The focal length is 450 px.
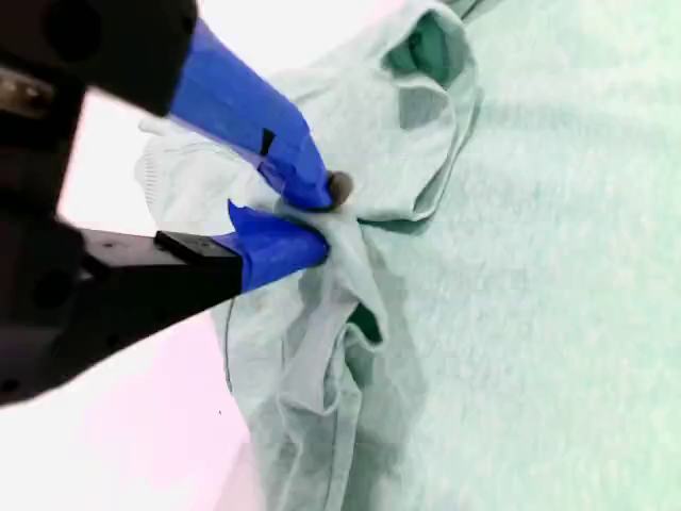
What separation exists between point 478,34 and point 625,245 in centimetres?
12.9

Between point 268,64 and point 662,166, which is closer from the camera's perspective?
point 662,166

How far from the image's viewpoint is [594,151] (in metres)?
0.154

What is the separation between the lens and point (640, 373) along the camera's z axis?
0.123 meters

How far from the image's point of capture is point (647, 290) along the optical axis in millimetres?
130

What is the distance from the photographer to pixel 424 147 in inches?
7.48

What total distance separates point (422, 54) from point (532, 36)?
4.4 centimetres

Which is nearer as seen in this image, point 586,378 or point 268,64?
point 586,378

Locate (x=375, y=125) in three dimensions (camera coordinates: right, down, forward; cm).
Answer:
(0.5, -6.1, 20.9)

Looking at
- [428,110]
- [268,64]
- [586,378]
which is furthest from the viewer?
[268,64]

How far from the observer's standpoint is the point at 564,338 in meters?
0.137

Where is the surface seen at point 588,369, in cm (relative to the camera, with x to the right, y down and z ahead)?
(6.3, 3.8, 13.0)

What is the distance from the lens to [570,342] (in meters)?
0.136

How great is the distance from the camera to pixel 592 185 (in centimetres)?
15.0

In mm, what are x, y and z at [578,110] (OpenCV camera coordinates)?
(75, -53, 163)

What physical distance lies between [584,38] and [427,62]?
2.42 inches

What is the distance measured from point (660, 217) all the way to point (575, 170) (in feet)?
0.103

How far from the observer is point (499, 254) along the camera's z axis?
15.9 cm

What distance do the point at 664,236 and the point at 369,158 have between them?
0.379ft

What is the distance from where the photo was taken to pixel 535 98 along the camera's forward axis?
17.6 cm

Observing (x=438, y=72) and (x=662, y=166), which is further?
(x=438, y=72)

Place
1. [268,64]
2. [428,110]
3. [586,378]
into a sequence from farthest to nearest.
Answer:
[268,64], [428,110], [586,378]

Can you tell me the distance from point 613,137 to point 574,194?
0.023 meters
